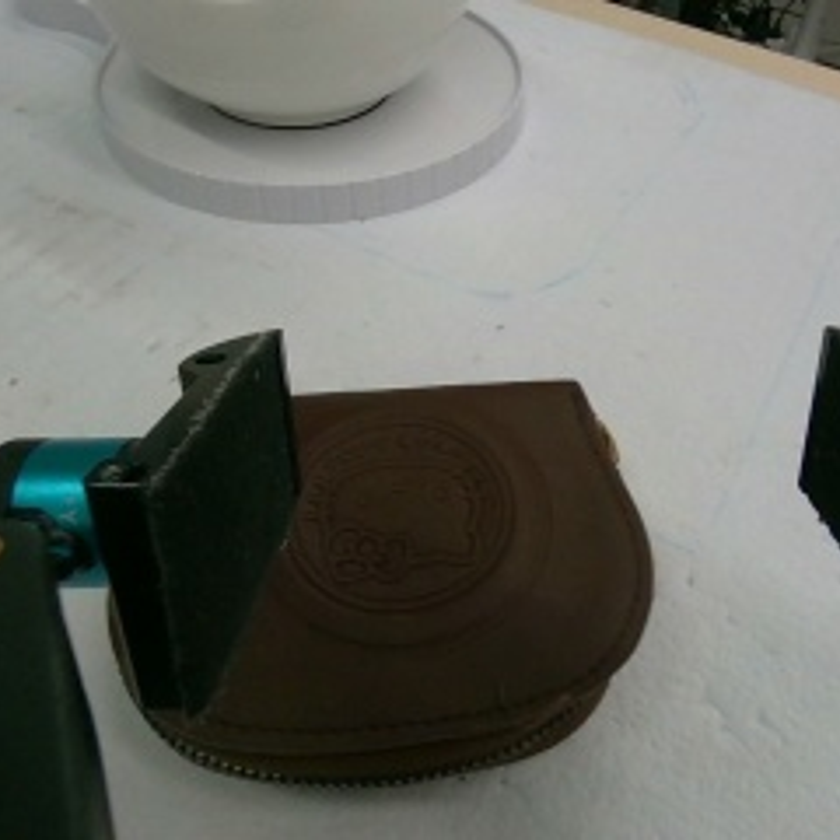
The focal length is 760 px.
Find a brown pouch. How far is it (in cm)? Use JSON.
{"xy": [446, 628], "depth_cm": 14.4}
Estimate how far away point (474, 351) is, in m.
0.227
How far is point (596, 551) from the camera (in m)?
0.156
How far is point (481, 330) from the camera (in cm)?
23.3
